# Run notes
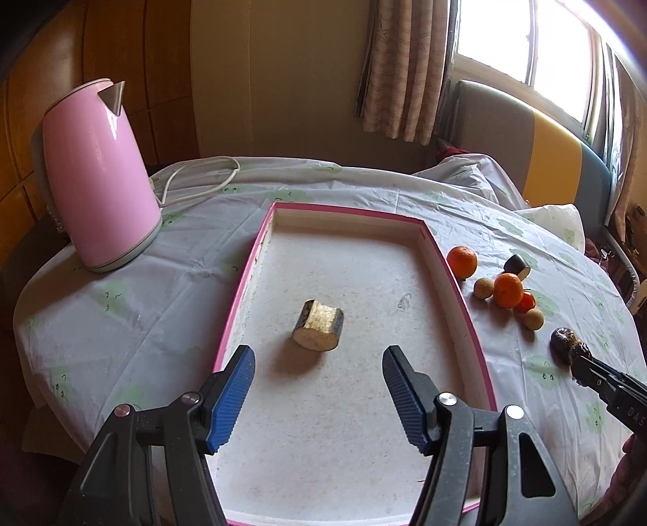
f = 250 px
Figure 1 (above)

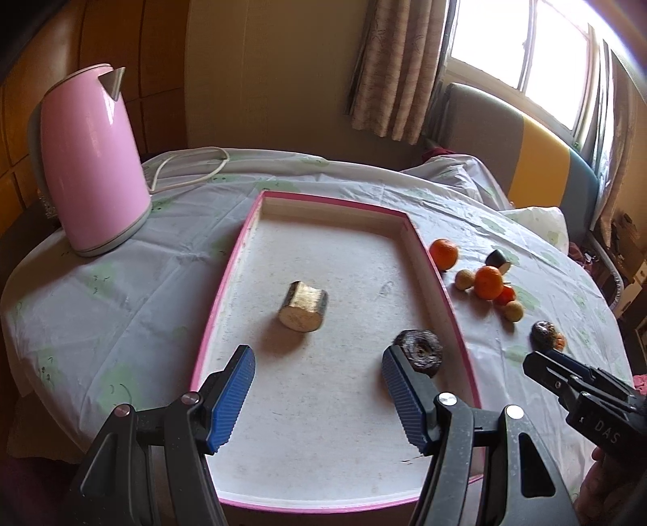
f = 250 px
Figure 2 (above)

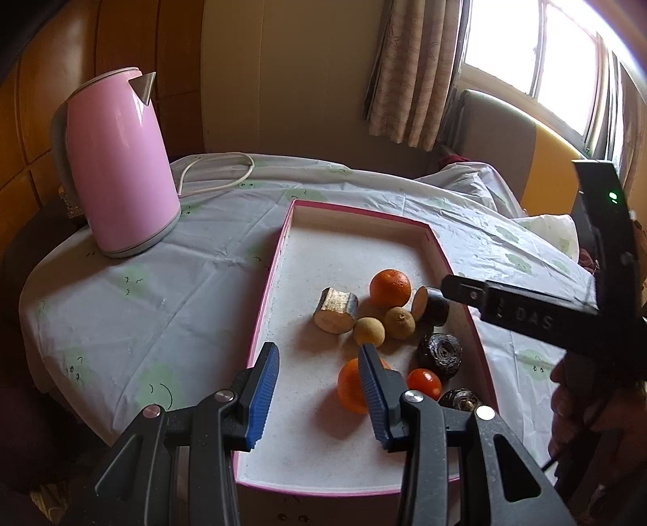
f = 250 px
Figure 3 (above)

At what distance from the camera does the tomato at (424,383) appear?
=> 159 mm
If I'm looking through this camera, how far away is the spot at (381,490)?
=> 119 mm
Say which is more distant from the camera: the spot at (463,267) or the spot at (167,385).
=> the spot at (463,267)
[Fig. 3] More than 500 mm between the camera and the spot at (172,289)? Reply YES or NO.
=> NO
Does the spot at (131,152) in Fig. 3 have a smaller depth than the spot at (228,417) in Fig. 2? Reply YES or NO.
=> NO
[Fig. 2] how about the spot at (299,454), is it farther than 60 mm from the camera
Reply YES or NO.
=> YES
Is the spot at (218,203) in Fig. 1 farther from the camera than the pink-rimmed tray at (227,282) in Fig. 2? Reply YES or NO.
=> YES
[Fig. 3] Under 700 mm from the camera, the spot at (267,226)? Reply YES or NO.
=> YES
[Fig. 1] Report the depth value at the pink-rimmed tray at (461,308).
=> 193 mm
